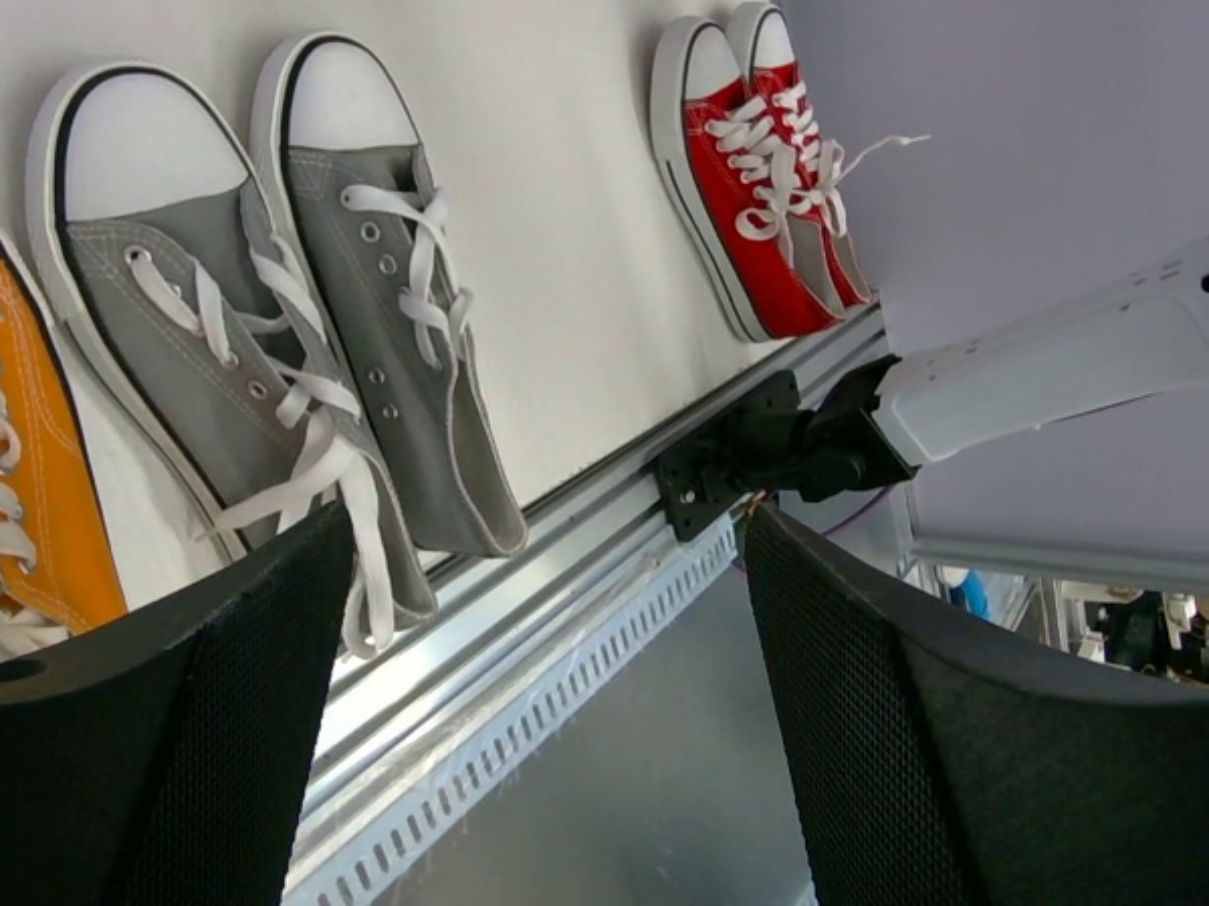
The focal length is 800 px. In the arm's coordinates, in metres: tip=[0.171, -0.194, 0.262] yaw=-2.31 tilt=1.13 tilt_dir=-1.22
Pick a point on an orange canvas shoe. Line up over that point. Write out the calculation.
Orange canvas shoe: at (19, 578)
Going straight down, the gripper lands at: (133, 492)
Offset right in the image ≈ -0.051 m
Offset up in the image ≈ -0.024 m
Image right, in the arm's axes = (cos(yaw), sin(yaw)) = (cos(-2.31), sin(-2.31)) = (-0.674, -0.739)
Image up, in the arm's axes = (-sin(yaw), cos(yaw)) = (0.739, -0.674)
Move = offset right · image right + offset up · image up = -0.051 · (-0.674, -0.739) + (-0.024) · (0.739, -0.674) = (0.017, 0.054) m
Goal = tip + move = (0.171, -0.194) + (0.017, 0.054) = (0.188, -0.140) m
Length of the move = √(0.017² + 0.054²) = 0.057 m
Already lined up (within 0.02 m)? 0.057 ≥ 0.02, so no
